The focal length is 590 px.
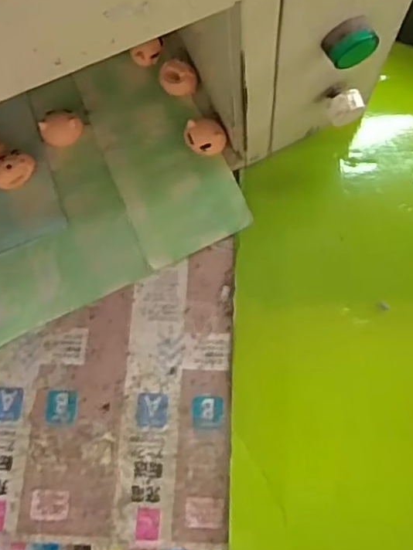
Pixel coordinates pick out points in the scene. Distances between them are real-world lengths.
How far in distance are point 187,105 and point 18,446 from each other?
25.5 centimetres

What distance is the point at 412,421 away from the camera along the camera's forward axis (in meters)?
0.41

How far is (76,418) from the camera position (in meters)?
0.42

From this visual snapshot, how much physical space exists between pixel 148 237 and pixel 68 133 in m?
0.10

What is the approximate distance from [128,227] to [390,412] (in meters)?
0.21

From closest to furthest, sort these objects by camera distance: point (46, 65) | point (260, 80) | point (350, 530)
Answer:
point (46, 65) → point (260, 80) → point (350, 530)

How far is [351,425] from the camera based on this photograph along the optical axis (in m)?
0.41

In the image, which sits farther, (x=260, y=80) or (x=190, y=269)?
(x=190, y=269)

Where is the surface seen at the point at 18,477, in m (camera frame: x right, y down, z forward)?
(-0.117, 0.119, 0.418)

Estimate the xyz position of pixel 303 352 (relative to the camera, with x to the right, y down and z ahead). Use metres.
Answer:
(0.065, 0.047, 0.415)

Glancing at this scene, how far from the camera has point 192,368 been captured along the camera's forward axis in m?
0.42

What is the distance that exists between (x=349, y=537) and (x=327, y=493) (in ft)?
0.08

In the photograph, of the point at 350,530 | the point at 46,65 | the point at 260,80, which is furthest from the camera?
the point at 350,530

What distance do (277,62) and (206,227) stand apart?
0.494 feet

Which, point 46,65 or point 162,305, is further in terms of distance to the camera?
point 162,305

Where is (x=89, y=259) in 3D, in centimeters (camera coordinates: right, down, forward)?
(-8.1, -1.4, 42.4)

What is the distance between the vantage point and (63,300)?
0.42 meters

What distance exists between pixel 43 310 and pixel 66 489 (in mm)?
109

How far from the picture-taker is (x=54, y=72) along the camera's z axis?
8.54 inches

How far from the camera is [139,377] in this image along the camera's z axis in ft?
1.38

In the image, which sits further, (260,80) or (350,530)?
(350,530)

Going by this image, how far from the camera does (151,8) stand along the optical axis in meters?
0.20

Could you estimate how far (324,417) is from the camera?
0.41 metres
